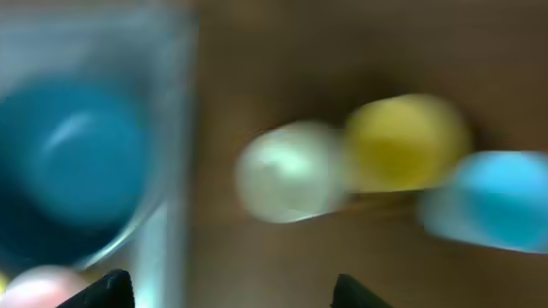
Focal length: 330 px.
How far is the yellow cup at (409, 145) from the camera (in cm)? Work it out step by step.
True size ≈ 8.0 cm
Endpoints: (401, 96), (416, 189)
Apparent size = √((416 - 401)² + (189 - 96)²) = 94 px
Distance from the camera = focal length · true size / apparent size = 330 · 8.0 / 94 = 28.1 cm
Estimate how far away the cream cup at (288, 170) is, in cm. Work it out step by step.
True size ≈ 7.9 cm
Endpoints: (278, 128), (301, 219)
Apparent size = √((301 - 278)² + (219 - 128)²) = 94 px
Distance from the camera = focal length · true size / apparent size = 330 · 7.9 / 94 = 27.7 cm
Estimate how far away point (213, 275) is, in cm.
33.6
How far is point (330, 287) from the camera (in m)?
0.323
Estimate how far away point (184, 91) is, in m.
0.383
